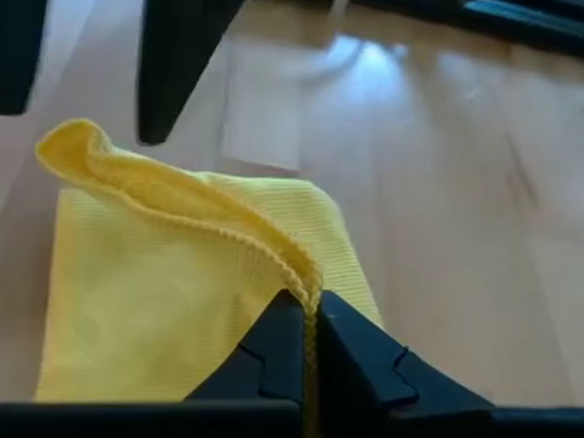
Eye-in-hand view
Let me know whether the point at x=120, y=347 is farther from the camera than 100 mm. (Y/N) Y
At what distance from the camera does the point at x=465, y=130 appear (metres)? Approximately 0.330 m.
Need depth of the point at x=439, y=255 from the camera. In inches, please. It's roughly 10.2 in from the lens.
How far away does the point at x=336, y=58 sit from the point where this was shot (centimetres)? 34.0 cm.
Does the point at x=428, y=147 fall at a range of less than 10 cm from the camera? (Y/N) N
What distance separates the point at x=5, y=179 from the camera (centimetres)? Estimated at 21.7 cm.
